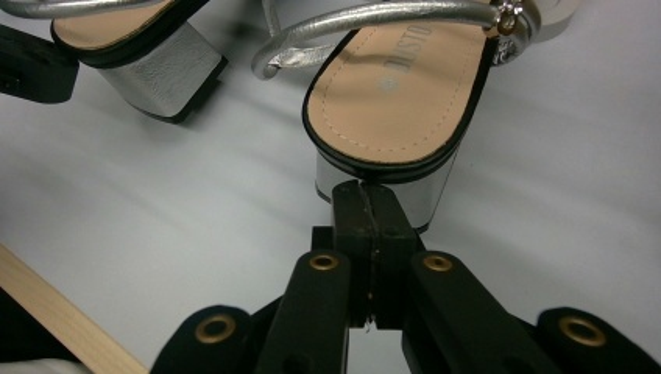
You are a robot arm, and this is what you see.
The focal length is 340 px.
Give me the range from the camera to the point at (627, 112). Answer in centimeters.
approx. 16.1 cm

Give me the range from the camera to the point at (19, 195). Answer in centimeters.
approx. 20.8 cm

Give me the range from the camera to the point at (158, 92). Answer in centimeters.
approx. 17.6 cm

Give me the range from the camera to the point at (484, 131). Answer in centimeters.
approx. 17.0 cm

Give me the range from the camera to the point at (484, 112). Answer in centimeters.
approx. 17.4 cm

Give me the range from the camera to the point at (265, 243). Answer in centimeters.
approx. 16.9 cm

